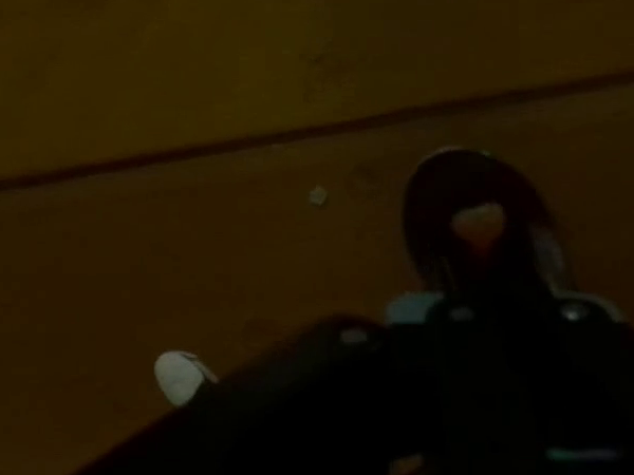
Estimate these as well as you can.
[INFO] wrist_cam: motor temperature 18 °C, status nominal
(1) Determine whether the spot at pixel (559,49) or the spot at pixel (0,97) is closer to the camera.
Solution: the spot at pixel (559,49)
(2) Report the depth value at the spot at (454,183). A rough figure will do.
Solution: 7 inches
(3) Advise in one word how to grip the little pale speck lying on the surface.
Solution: Gently
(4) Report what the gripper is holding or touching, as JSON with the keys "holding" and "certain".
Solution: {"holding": "possibly a dark, rounded object with a lighter patch in it", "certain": false}
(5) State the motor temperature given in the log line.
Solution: 18 °C
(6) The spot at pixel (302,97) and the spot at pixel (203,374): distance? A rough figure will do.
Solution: 3 inches
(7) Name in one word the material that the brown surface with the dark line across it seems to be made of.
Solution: Wood
